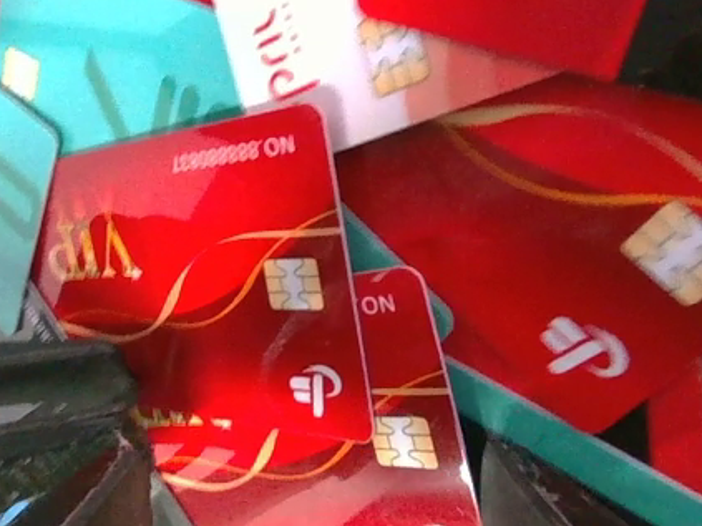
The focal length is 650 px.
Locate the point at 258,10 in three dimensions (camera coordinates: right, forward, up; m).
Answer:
(-0.015, 0.100, 0.040)

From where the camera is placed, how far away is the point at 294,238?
0.339 feet

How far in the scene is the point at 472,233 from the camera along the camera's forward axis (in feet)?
0.30

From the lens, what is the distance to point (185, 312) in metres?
0.12

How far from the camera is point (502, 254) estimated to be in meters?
0.09

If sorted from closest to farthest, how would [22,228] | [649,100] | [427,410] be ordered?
[649,100], [427,410], [22,228]

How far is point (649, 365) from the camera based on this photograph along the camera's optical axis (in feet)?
0.28

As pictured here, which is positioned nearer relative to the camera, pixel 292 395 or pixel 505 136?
pixel 505 136

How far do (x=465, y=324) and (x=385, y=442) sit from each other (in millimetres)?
24

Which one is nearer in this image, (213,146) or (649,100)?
(649,100)

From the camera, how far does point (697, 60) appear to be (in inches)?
2.91

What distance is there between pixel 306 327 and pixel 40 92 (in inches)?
3.00

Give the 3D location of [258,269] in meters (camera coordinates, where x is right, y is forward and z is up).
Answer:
(-0.016, 0.109, -0.001)

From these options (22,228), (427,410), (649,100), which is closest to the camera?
(649,100)

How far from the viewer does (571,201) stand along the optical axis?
3.37 inches

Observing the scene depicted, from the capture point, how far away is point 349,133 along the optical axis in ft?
0.32

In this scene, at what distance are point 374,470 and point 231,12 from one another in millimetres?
79

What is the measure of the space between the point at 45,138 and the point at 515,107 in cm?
9.5

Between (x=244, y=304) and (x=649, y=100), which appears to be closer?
(x=649, y=100)

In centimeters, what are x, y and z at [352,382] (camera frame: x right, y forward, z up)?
(0.0, 10.5, -1.9)

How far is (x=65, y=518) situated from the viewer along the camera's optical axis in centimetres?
6.9

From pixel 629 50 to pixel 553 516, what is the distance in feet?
0.18

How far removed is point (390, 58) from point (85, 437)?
78mm
